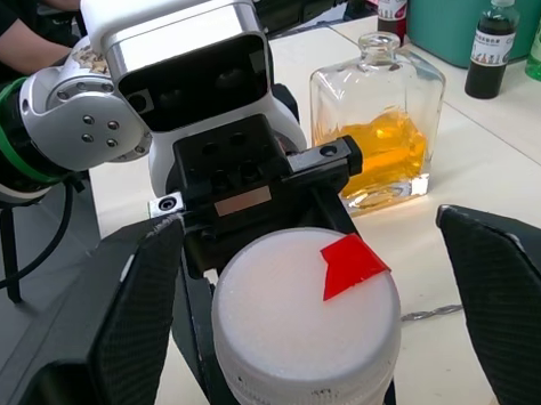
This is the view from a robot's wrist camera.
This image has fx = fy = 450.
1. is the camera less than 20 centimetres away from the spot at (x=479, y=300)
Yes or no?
yes
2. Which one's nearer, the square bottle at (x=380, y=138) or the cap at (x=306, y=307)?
the cap
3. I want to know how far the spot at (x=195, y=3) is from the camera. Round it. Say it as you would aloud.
eleven centimetres
